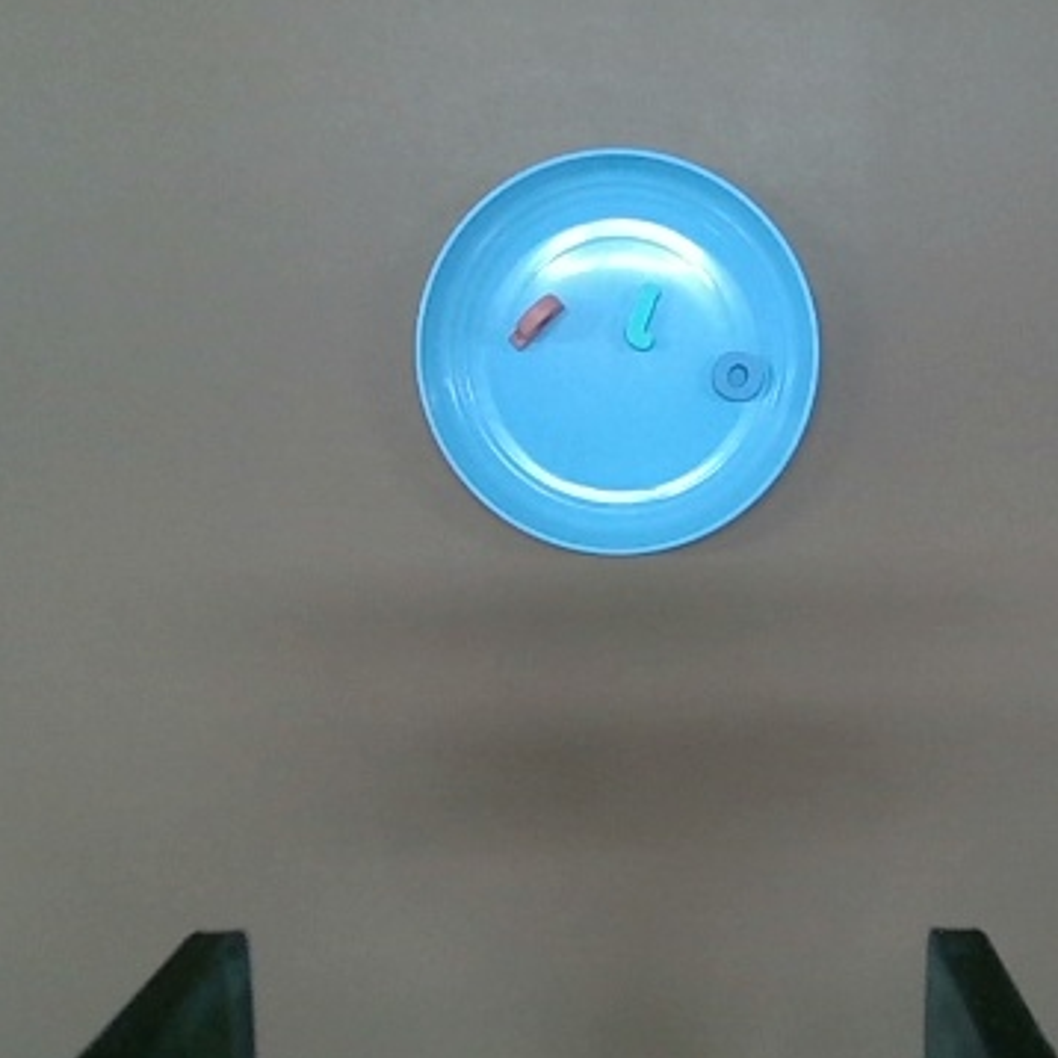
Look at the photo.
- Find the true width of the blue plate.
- 19.6 cm
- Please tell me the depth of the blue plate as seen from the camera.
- 57.9 cm
